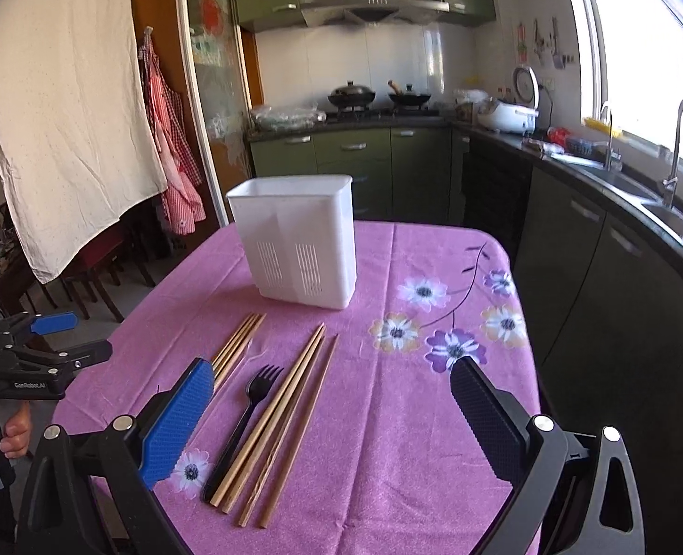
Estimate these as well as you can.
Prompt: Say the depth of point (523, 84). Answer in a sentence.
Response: That's 1096 millimetres.

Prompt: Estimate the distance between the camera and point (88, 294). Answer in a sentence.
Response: It's about 1734 millimetres away.

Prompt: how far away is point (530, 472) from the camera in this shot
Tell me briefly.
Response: 46 millimetres.

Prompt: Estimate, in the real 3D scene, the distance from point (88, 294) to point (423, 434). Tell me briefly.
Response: Around 2643 millimetres.

